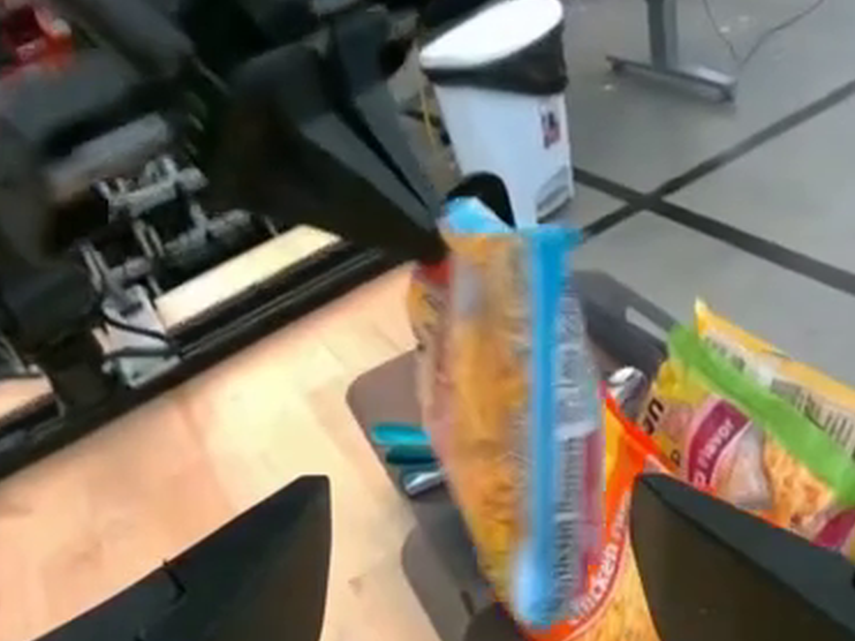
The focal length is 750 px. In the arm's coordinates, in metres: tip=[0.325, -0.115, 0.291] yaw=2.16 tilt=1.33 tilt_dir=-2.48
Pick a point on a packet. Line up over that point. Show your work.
Packet: at (505, 418)
Going straight down, the gripper lands: below the picture
Offset right in the picture: about 0.001 m
Offset up in the picture: about 0.092 m
Picture right, in the arm's axes = (cos(yaw), sin(yaw)) = (cos(2.16), sin(2.16)) = (-0.556, 0.831)
Picture up, in the arm's axes = (-sin(yaw), cos(yaw)) = (-0.831, -0.556)
Move = offset right * picture right + offset up * picture up = 0.001 * (-0.556, 0.831) + 0.092 * (-0.831, -0.556) = (-0.077, -0.050) m
New position = tip + move = (0.325, -0.115) + (-0.077, -0.050) = (0.248, -0.165) m
Length of the move = sqrt((-0.077)^2 + (-0.050)^2) = 0.092 m
Lined up already (within 0.02 m)? 0.092 >= 0.02, so no
